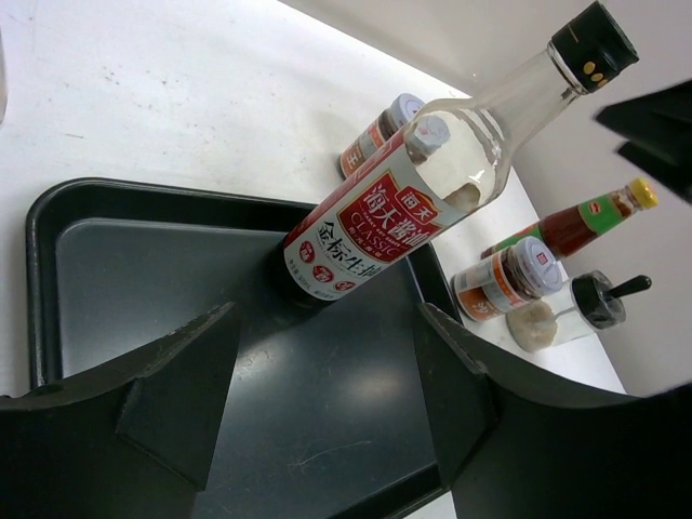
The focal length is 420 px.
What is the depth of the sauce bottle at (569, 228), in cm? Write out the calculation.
Actual span ~ 4.7 cm
Edges: (561, 211), (579, 248)
Span in the image = sqrt((579 - 561)**2 + (248 - 211)**2) = 41 px
Distance from the camera = focal length * actual span / span in the image = 420 * 4.7 / 41 = 48.1 cm
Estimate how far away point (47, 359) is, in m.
0.204
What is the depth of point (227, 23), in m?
0.438
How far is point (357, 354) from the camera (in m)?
0.344
